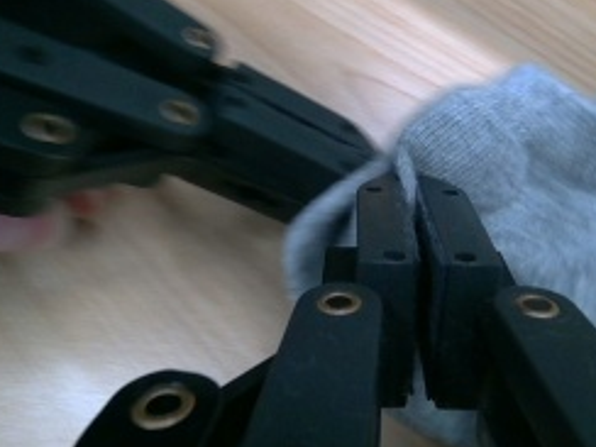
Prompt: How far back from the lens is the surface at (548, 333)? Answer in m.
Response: Depth: 0.059 m.

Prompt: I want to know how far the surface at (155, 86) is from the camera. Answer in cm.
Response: It's roughly 9.7 cm from the lens.

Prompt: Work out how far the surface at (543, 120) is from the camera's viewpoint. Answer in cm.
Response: About 8.9 cm from the camera.

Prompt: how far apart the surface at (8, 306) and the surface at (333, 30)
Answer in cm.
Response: Estimated: 11.5 cm.

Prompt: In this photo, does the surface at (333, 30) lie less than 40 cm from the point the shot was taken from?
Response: Yes.

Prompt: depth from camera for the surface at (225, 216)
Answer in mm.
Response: I'd say 138 mm.

